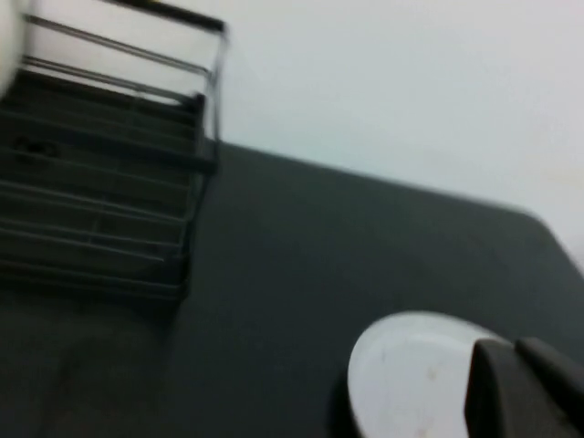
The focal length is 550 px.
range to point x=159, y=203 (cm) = 54
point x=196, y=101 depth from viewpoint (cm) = 72
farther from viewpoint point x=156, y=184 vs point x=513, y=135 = point x=513, y=135
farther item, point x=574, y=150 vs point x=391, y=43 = point x=574, y=150
